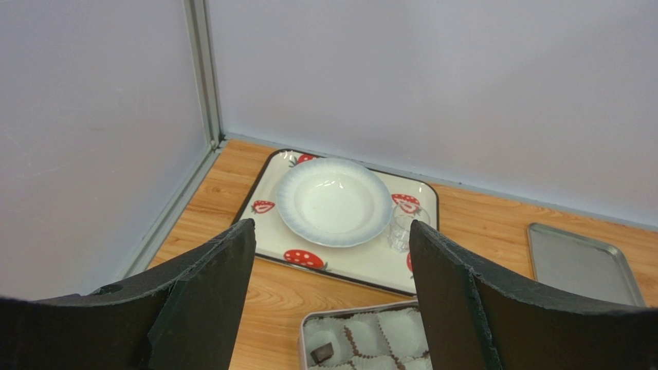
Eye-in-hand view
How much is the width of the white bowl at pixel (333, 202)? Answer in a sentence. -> The white bowl at pixel (333, 202) has a width of 0.210 m.
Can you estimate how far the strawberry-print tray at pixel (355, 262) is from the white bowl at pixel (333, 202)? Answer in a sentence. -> The distance from the white bowl at pixel (333, 202) to the strawberry-print tray at pixel (355, 262) is 0.125 m.
